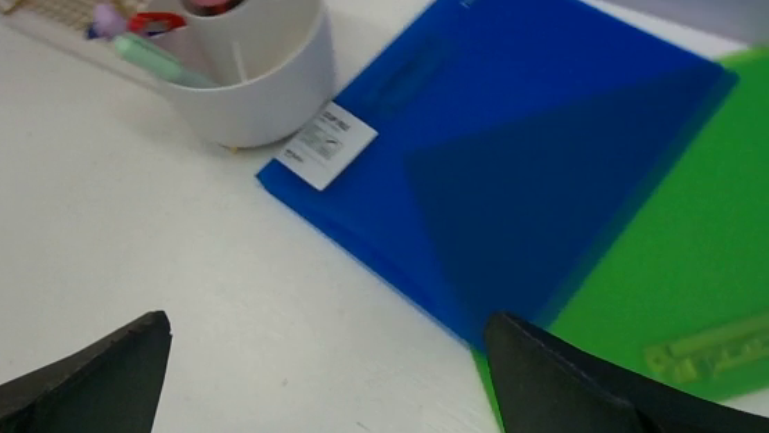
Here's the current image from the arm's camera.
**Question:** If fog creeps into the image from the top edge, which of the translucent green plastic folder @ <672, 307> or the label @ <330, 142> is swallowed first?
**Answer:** the label

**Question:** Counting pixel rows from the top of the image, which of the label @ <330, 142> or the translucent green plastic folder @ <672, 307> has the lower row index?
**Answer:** the label

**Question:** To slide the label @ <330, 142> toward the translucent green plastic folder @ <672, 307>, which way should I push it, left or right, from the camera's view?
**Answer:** right

